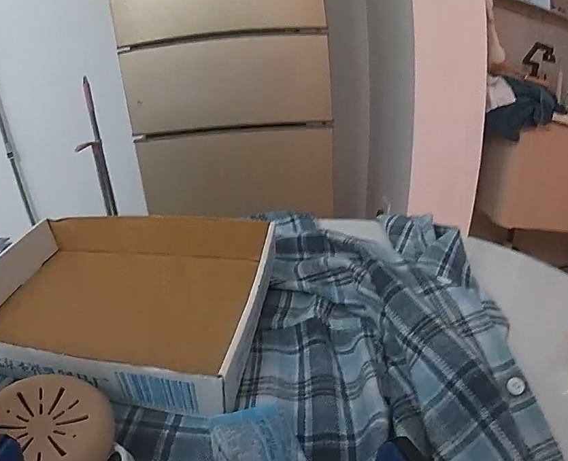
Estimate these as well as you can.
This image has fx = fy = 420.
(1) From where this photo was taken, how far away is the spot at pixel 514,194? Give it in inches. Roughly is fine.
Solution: approx. 50in
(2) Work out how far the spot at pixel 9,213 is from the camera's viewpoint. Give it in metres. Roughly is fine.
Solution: approx. 1.62m
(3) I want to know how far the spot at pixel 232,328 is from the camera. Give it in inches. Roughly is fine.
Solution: approx. 12in
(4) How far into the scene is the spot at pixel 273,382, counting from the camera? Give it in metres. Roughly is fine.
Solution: approx. 0.25m
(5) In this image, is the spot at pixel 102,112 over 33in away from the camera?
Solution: yes
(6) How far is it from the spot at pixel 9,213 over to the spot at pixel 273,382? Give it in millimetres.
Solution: approx. 1855mm
